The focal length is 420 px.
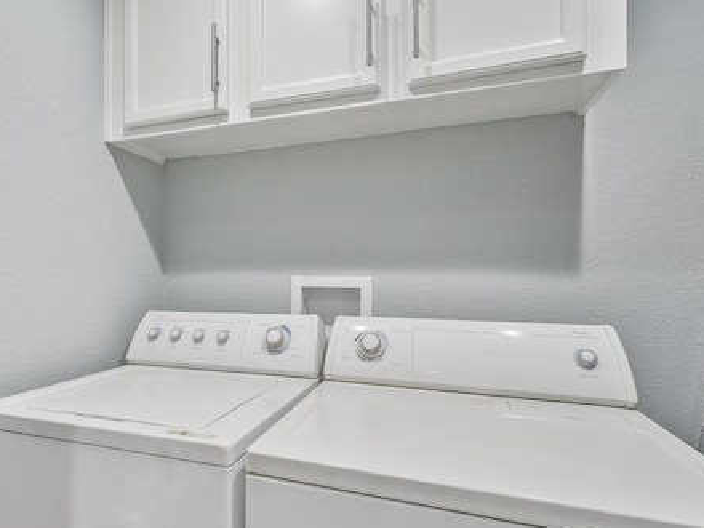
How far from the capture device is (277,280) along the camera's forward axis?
141 centimetres

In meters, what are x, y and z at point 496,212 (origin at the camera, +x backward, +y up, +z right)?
(-1.30, 0.15, 0.40)

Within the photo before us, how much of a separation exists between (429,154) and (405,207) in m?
0.17

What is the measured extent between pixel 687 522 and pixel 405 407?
1.57 ft

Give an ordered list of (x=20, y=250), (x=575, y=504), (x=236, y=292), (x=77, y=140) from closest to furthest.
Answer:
(x=575, y=504), (x=20, y=250), (x=77, y=140), (x=236, y=292)

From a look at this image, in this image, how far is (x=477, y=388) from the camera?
107cm

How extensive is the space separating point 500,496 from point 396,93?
2.85 feet

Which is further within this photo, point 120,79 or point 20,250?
point 120,79

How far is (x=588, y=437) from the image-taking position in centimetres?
82

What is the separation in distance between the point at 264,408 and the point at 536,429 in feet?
1.68

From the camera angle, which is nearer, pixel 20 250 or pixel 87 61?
pixel 20 250

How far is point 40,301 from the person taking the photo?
3.29 ft

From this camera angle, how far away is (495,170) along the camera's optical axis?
1.30 metres

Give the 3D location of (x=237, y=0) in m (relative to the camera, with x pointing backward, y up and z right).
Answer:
(-1.13, 0.72, -0.32)

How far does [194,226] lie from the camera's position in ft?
4.91

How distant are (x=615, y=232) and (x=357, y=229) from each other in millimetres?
687

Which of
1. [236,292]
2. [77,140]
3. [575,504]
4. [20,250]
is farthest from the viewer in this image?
[236,292]

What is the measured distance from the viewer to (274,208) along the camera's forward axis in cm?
143

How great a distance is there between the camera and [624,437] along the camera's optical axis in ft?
2.73

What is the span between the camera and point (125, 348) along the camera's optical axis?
1316mm

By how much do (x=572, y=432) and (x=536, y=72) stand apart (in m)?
0.74

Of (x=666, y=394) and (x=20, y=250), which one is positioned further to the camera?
(x=666, y=394)

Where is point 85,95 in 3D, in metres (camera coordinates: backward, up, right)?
(-1.15, 0.50, -0.79)
